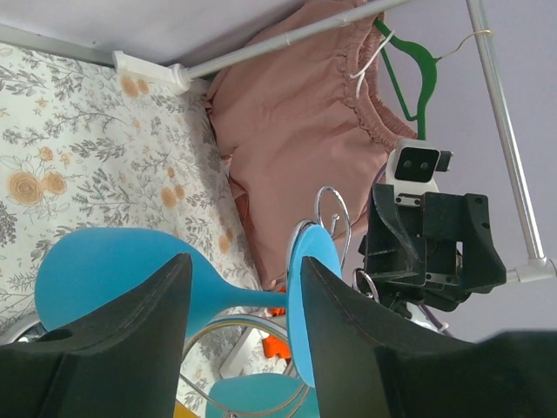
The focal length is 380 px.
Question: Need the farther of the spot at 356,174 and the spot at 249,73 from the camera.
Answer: It would be the spot at 249,73.

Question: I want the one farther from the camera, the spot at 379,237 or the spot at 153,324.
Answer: I'd go with the spot at 379,237.

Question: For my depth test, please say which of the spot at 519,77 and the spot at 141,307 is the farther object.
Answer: That's the spot at 519,77.

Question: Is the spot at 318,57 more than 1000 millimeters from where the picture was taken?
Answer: No.

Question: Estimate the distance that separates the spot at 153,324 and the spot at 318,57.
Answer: Just about 685 millimeters.

